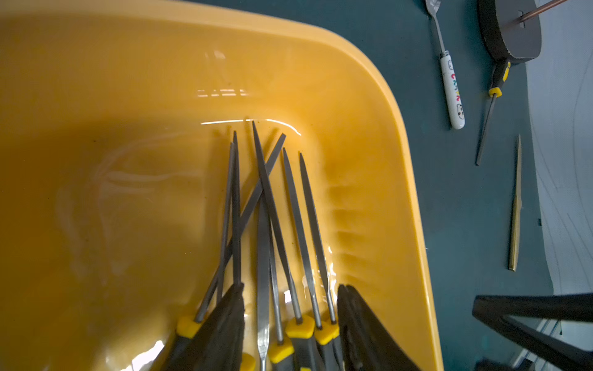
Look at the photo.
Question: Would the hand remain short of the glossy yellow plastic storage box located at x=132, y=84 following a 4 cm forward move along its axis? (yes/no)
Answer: No.

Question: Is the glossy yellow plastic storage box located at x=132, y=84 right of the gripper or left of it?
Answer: left

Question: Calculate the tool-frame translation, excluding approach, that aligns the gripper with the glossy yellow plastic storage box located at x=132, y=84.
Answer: 6.3 cm to the left, 8.3 cm up.

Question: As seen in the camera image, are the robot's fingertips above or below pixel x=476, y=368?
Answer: Above.

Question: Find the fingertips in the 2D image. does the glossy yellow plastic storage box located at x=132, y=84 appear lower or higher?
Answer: Higher.

